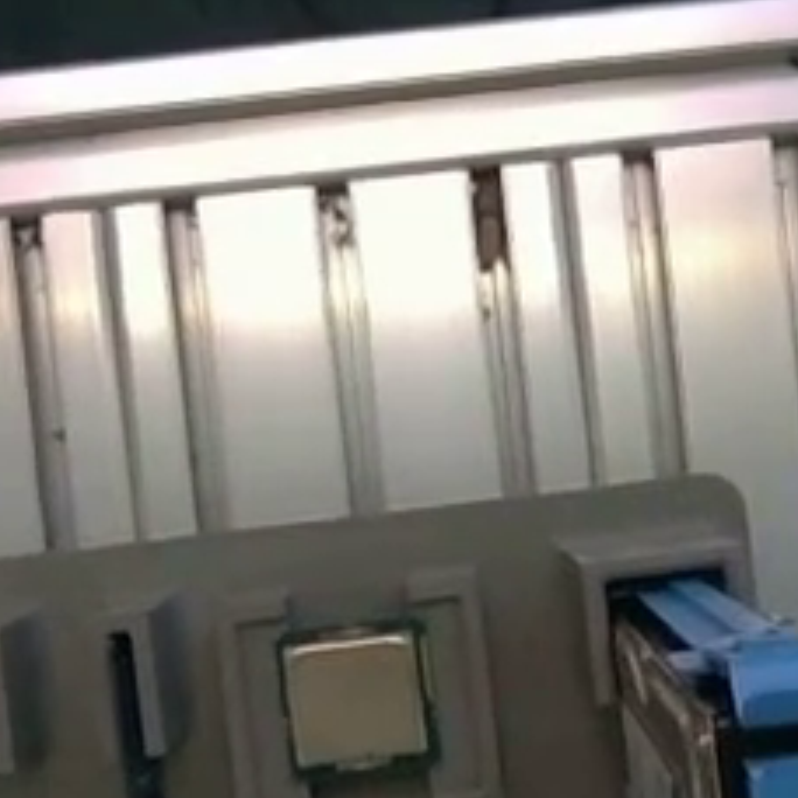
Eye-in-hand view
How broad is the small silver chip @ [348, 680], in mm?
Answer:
~33 millimeters.
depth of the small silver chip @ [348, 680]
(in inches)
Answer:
~13.4 inches.
